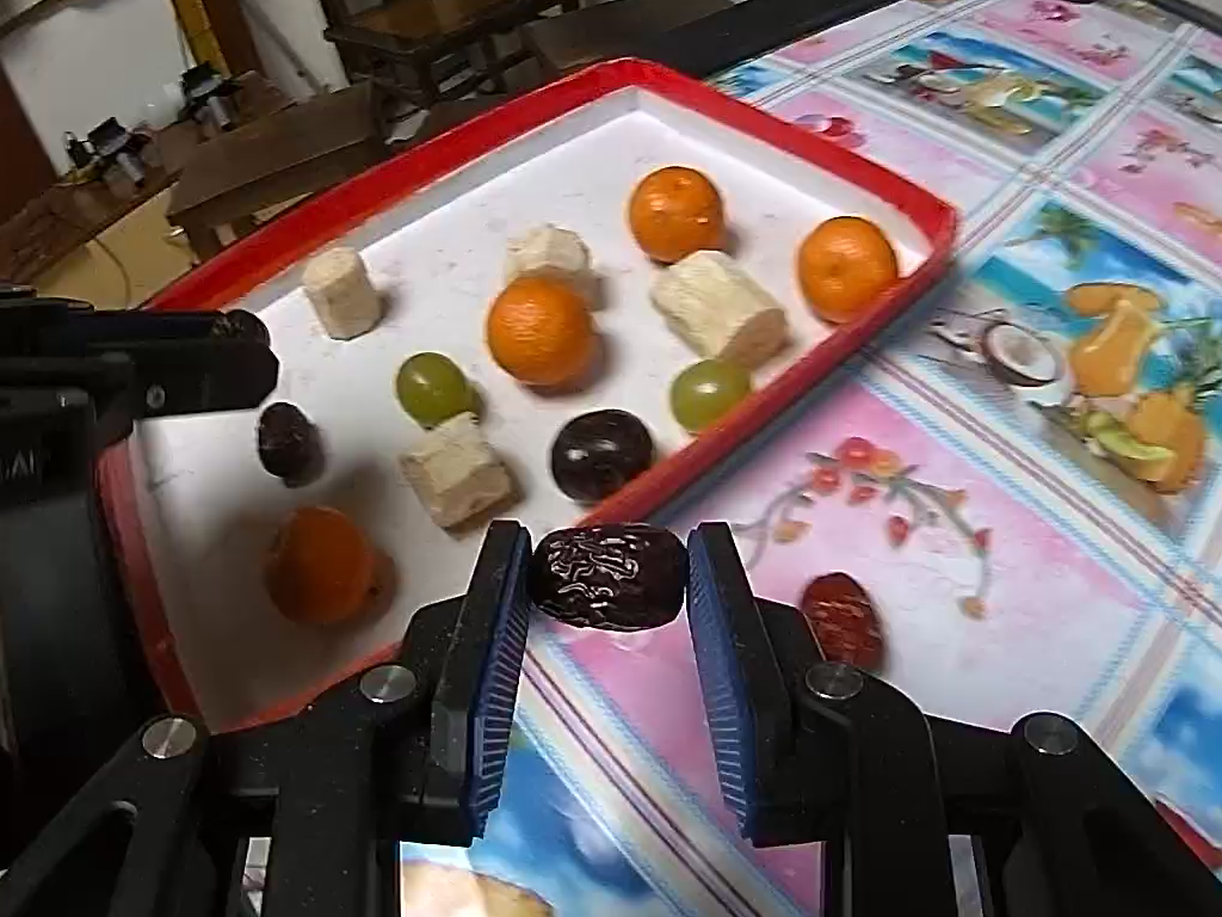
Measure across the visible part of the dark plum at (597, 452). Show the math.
Physical size ≈ 2.9 cm
Edges: (555, 482), (642, 423)
Apparent size = √((642 − 555)² + (482 − 423)²) = 105 px
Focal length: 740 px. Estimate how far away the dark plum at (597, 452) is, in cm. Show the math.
Depth = focal length × physical size ÷ apparent size = 740 × 2.9 ÷ 105 = 20.4 cm
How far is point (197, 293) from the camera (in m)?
0.283
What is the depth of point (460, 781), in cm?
6.5
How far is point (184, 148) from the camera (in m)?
1.486
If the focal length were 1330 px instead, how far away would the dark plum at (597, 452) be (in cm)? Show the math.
Depth = focal length × physical size ÷ apparent size = 1330 × 2.9 ÷ 105 = 36.7 cm
